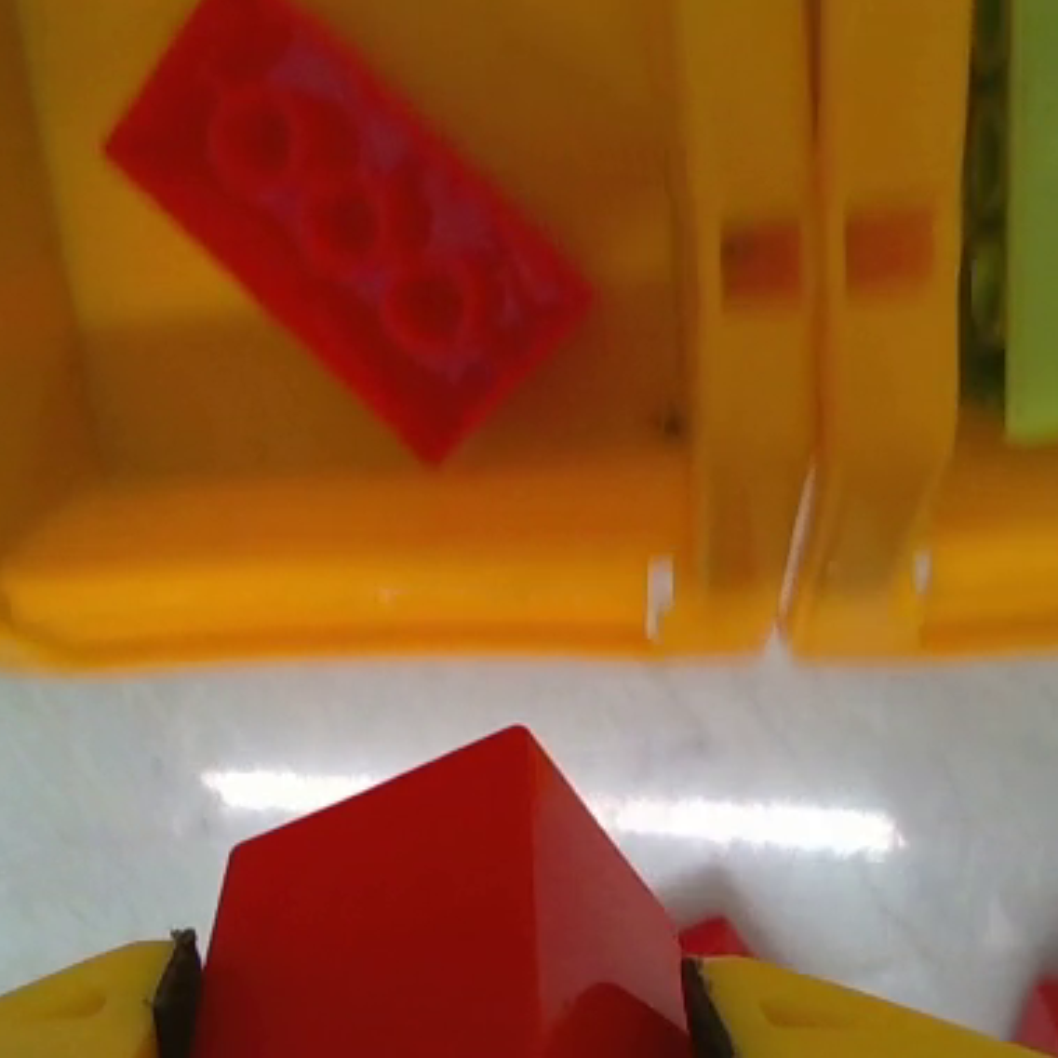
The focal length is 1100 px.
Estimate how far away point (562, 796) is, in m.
0.095
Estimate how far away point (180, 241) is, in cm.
17.5
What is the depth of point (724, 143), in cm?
9.3
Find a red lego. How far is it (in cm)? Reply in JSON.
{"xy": [263, 135], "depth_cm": 14.8}
